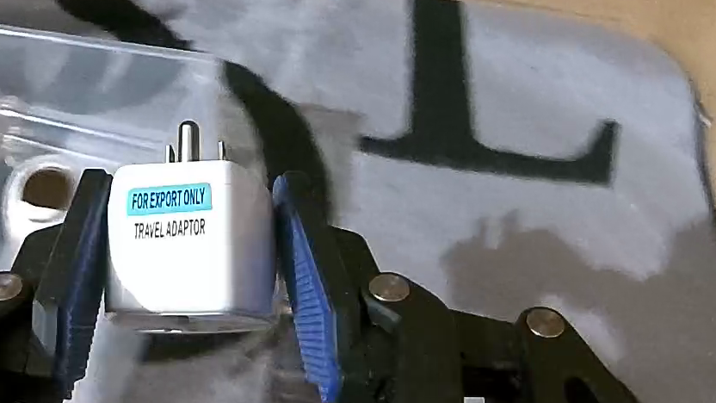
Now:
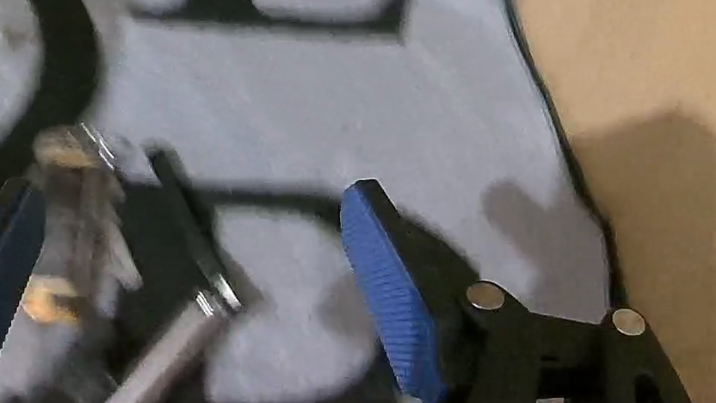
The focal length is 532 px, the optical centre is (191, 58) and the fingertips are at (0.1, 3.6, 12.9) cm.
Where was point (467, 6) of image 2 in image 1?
[667, 152]
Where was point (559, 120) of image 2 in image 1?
out of view
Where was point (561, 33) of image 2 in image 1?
out of view
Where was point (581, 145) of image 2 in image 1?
out of view
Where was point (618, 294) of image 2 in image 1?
out of view
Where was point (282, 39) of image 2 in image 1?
[503, 179]
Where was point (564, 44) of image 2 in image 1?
out of view
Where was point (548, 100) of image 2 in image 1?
out of view
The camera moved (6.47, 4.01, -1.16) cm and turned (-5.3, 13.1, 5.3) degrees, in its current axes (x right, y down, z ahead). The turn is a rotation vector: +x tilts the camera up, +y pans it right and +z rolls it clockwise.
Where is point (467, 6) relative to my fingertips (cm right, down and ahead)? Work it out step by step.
Same point in image 1: (667, 152)
Lens distortion: too large to triangulate
Depth by eye ≈ 30.9 cm
Right of the camera ≈ 17.9 cm
Down from the camera ≈ -3.4 cm
From the fingertips = (right, down, depth) - fingertips = (17.9, -3.4, 30.9) - (0.1, 3.6, 12.9) = (17.8, -7.0, 18.0) cm
Is that point where the fingertips would close? no
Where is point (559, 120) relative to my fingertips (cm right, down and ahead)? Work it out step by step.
Same point in image 1: out of view, so can't triangulate
Depth by eye ≈ 24.6 cm
Right of the camera ≈ 20.8 cm
Down from the camera ≈ 3.5 cm
From the fingertips = (right, down, depth) - fingertips = (20.8, 3.5, 24.6) - (0.1, 3.6, 12.9) = (20.7, -0.1, 11.7) cm
Is that point where the fingertips would close? no
